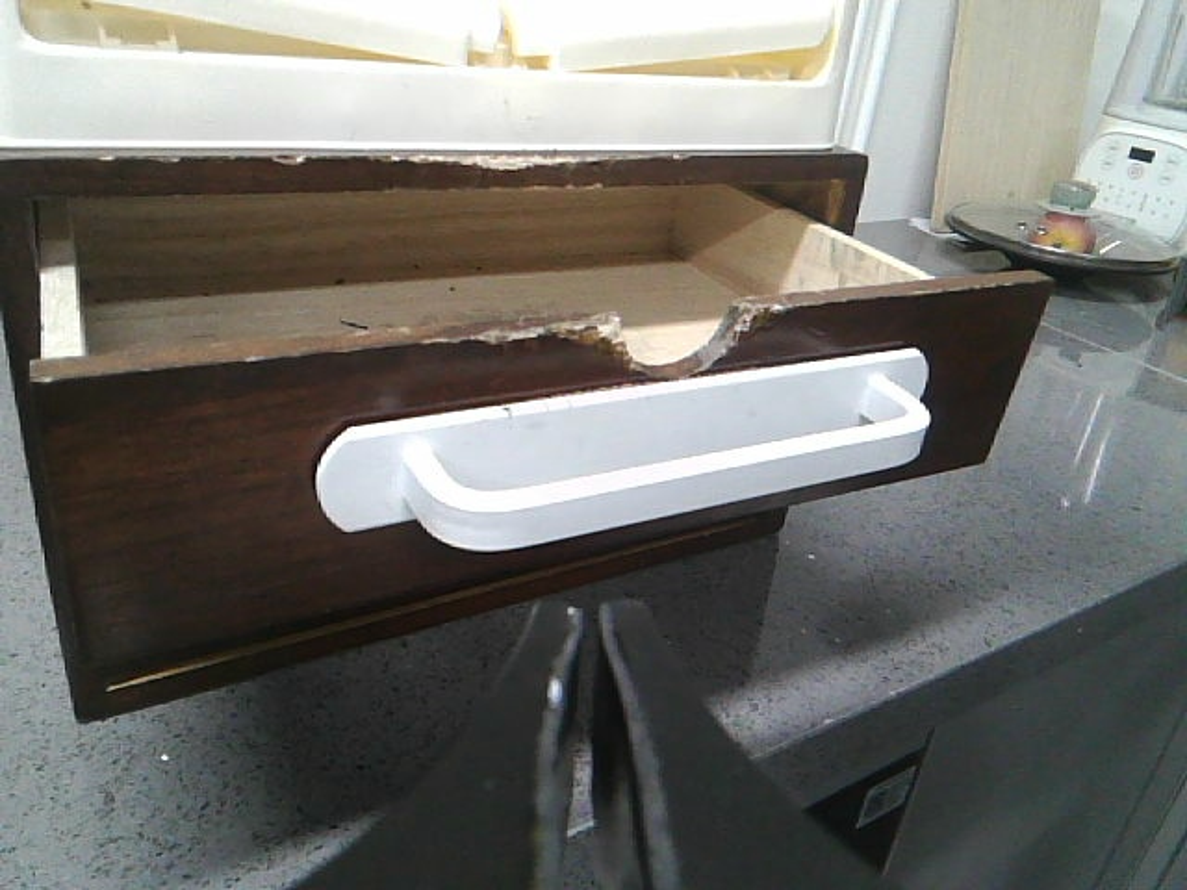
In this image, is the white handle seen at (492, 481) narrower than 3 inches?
yep
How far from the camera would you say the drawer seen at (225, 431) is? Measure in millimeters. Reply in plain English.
Relative to the camera, the drawer seen at (225, 431) sits at a depth of 214 millimeters.
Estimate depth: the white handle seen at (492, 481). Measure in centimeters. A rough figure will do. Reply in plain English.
Looking through the camera, the white handle seen at (492, 481) is about 24 centimeters away.
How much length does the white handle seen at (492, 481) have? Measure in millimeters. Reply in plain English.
The true length of the white handle seen at (492, 481), not its pixel size, is 180 millimeters.
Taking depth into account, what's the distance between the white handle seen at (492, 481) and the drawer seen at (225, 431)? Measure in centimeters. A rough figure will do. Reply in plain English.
The actual distance between the white handle seen at (492, 481) and the drawer seen at (225, 431) is close to 7 centimeters.
